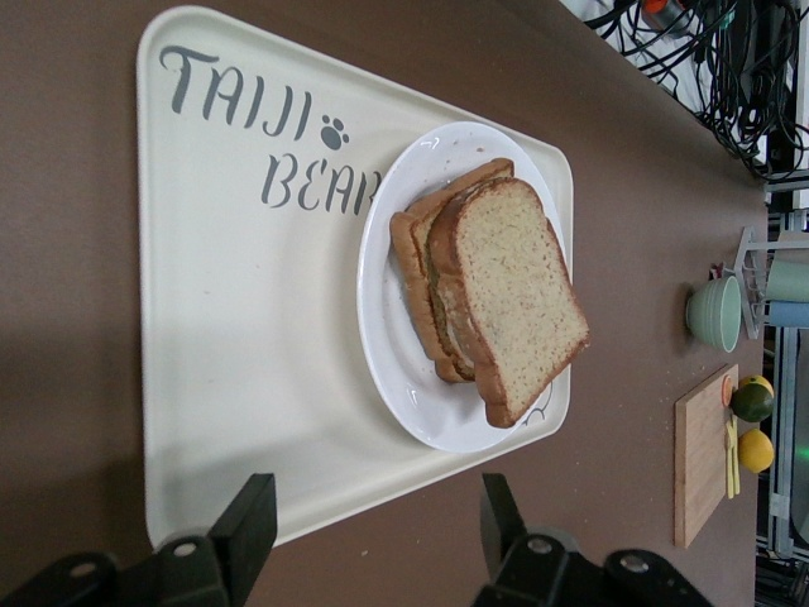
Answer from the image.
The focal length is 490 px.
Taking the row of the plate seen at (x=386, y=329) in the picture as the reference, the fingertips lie below it.
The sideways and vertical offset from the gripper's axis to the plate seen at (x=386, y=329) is 0.5 cm to the left and 3.5 cm up.
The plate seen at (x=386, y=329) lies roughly 16.4 cm from the fingertips.
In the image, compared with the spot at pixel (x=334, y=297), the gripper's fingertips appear lower.
